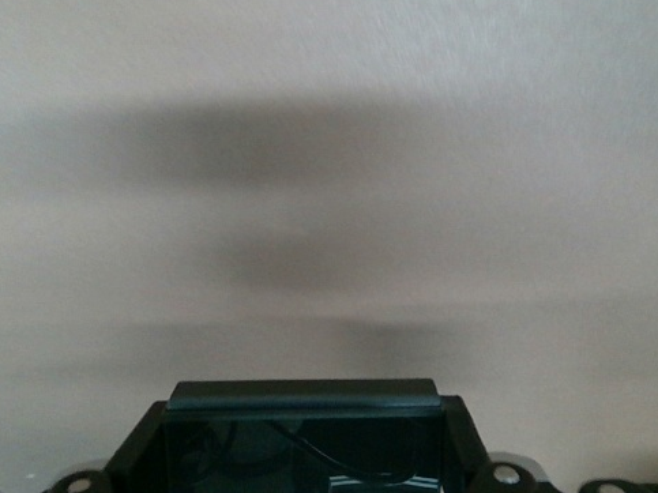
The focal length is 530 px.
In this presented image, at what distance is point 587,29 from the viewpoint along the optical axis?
0.561 ft

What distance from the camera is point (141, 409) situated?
0.223m

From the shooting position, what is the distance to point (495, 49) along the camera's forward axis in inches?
6.88

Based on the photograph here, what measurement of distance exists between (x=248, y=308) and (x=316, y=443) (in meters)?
0.084

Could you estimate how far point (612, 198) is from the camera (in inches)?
7.34

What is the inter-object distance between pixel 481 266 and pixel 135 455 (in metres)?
0.131

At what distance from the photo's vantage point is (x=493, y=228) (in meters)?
0.192

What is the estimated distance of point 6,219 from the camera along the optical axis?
0.203 m

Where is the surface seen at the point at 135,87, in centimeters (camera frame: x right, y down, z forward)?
(-6.9, -5.6, 18.6)

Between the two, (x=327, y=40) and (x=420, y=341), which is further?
(x=420, y=341)

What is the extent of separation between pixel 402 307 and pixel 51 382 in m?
0.148

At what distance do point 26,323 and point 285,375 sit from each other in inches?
4.17

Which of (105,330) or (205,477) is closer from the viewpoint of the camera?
(205,477)

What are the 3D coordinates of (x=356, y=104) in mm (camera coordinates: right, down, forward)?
(10, -50, 183)

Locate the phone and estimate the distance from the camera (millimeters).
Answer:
(301, 459), 132 millimeters

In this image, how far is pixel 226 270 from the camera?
0.203 meters

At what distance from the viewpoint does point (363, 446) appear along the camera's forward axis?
0.132m

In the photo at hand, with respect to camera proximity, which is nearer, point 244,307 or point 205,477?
point 205,477
